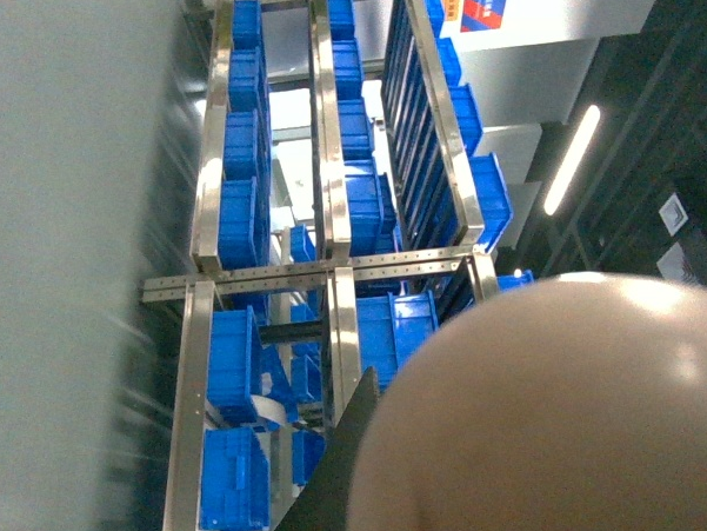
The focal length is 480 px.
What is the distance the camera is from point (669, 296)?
6.4 centimetres

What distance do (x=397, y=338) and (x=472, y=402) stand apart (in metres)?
1.721

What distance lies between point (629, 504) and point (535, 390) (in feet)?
0.050

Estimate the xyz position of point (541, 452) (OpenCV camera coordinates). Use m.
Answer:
(0.022, 0.022, 0.054)

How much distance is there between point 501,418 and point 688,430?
0.066ft

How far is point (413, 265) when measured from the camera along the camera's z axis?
1.974 m

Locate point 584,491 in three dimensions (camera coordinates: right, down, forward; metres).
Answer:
(0.026, 0.025, 0.051)

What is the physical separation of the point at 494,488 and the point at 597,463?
0.039 feet

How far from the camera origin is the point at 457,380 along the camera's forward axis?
65 mm

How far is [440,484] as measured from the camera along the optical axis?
5.9cm

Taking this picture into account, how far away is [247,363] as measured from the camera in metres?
1.709

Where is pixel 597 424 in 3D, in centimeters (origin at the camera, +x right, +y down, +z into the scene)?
(2.9, 1.9, 5.4)

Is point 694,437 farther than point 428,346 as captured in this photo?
No

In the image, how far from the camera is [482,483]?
2.20 inches

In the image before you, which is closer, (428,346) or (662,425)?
(662,425)

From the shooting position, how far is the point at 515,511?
0.053 m

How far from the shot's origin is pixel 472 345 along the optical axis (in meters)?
0.067

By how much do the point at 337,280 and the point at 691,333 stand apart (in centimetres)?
180.8

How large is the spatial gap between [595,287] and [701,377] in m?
0.018

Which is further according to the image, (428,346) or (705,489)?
(428,346)

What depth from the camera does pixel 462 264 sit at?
1.928 meters
